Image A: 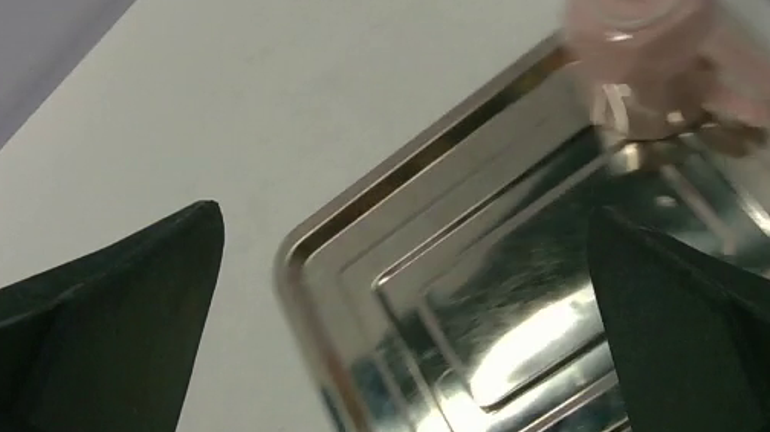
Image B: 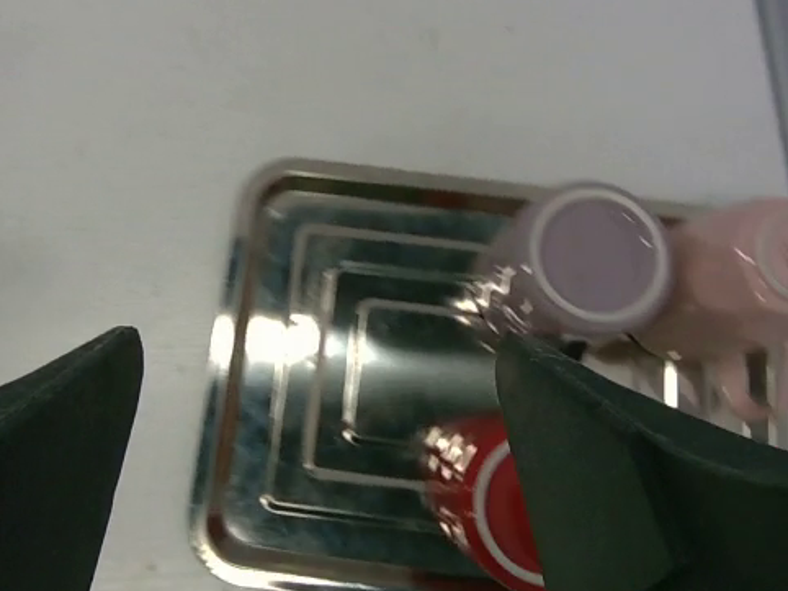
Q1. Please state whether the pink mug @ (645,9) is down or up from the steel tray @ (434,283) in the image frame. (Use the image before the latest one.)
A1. up

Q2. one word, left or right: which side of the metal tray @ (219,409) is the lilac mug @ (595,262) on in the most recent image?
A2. right

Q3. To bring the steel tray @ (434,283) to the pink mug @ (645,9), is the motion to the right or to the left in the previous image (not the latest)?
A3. right

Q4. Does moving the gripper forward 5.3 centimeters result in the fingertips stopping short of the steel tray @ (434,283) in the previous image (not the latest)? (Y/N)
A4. Y

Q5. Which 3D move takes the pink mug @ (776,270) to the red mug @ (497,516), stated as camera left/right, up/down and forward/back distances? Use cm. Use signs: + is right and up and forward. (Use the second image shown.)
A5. (-13.0, -11.3, -0.2)

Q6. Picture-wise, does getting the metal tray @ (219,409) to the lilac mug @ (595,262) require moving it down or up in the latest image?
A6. up

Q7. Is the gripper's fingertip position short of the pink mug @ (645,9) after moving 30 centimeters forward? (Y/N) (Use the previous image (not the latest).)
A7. N

